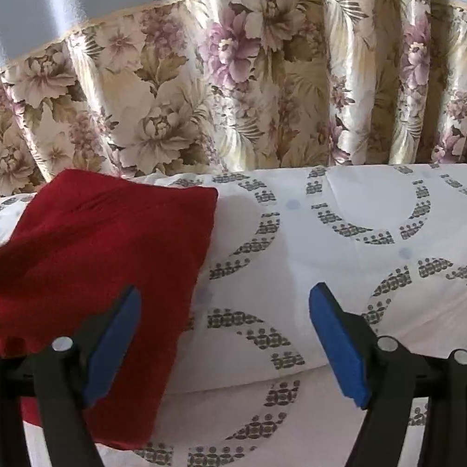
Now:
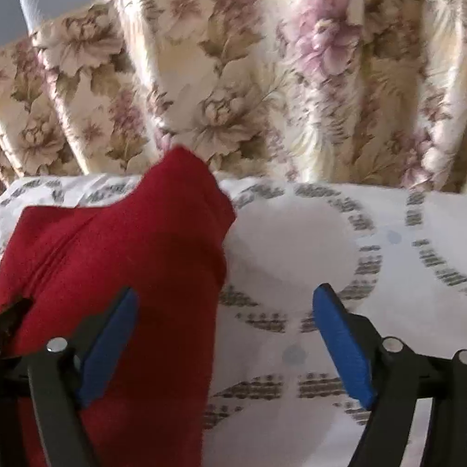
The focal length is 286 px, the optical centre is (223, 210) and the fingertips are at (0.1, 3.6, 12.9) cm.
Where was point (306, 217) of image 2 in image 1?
[220, 198]
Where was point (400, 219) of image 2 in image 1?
[301, 190]
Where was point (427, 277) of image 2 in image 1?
[325, 231]
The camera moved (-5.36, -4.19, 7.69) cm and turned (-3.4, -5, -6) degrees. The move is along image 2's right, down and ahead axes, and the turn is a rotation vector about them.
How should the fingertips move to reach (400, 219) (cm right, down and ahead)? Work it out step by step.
In image 1: (301, 190)
Lens distortion: too large to triangulate
Estimated depth: about 25.3 cm
Right of the camera: about 18.1 cm
Down from the camera: about 1.0 cm
Offset = (right, down, depth) - fingertips = (18.1, 1.0, 25.3) - (0.1, 3.6, 12.9) = (18.0, -2.6, 12.4) cm
Between the fingers? no
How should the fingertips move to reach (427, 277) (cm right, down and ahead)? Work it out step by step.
In image 1: (325, 231)
Lens distortion: too large to triangulate
Estimated depth: about 20.3 cm
Right of the camera: about 18.3 cm
Down from the camera: about 6.0 cm
Offset = (right, down, depth) - fingertips = (18.3, 6.0, 20.3) - (0.1, 3.6, 12.9) = (18.2, 2.4, 7.4) cm
Between the fingers? no
